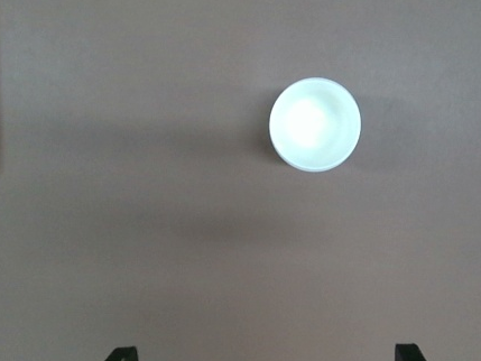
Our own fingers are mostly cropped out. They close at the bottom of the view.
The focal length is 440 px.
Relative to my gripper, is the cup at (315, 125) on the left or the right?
Right
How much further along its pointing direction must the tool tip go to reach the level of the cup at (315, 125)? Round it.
9 inches
